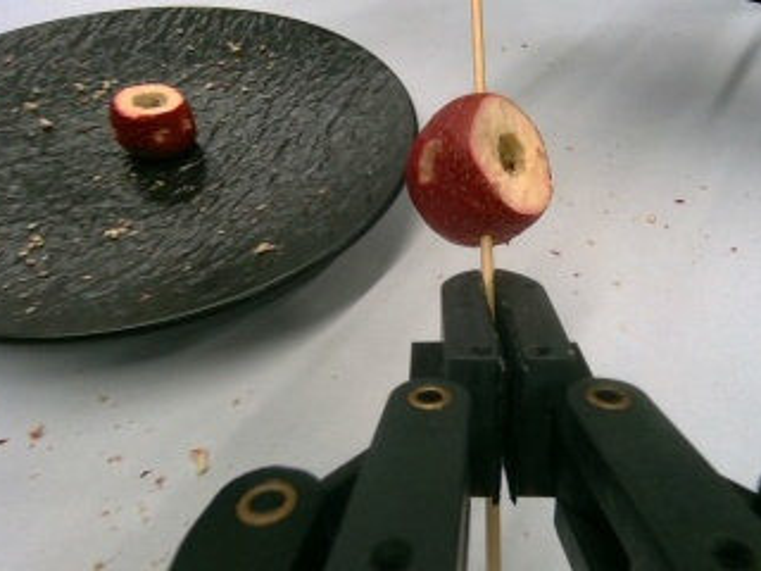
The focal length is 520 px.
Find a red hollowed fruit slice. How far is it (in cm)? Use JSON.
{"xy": [479, 167], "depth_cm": 8.2}
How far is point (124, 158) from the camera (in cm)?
20.5
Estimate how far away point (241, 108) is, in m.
0.233
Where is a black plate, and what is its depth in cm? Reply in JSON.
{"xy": [93, 243], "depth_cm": 17.2}
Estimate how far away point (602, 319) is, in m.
0.182
